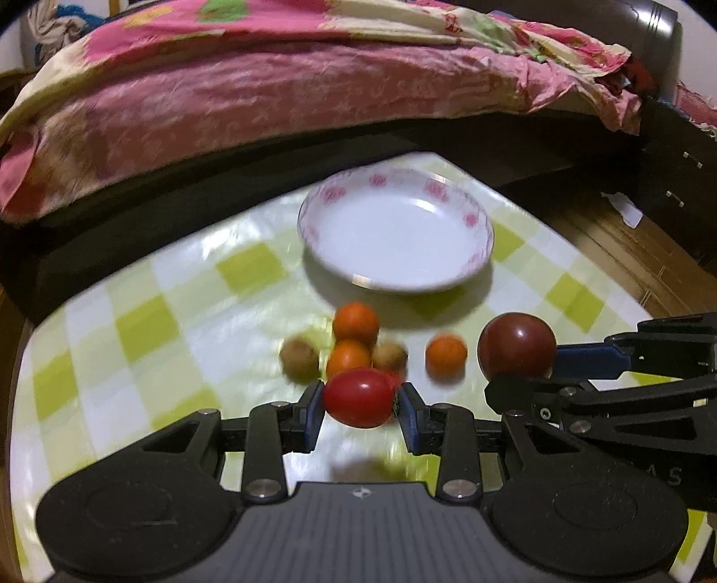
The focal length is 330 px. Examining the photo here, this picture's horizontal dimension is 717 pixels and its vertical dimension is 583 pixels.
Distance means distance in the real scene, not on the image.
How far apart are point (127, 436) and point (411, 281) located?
260 mm

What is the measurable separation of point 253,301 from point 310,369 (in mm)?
89

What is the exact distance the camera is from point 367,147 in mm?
386

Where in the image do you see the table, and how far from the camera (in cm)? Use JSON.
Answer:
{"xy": [135, 322], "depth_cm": 24.5}

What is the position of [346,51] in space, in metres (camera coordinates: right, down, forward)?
(-0.015, -0.305, 0.307)

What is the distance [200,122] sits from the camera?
0.869ft

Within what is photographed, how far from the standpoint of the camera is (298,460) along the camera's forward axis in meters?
0.193

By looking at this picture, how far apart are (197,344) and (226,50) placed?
12.03 inches

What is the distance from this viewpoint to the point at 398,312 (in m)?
0.272

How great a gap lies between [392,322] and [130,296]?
24.2 cm

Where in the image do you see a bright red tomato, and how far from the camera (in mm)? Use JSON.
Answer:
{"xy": [359, 397], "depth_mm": 136}

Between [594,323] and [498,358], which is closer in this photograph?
[498,358]

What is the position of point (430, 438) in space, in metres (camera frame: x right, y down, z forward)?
(0.023, 0.042, 0.101)

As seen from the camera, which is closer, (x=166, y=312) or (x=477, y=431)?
(x=477, y=431)

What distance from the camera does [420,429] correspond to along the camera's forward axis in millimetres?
103

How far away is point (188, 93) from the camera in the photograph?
247mm

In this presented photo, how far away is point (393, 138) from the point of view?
0.396 meters

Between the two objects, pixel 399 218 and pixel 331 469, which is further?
pixel 399 218

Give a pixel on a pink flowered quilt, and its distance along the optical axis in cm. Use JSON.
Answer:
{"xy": [277, 90], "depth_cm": 28.9}

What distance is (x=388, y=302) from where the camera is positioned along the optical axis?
0.911 ft
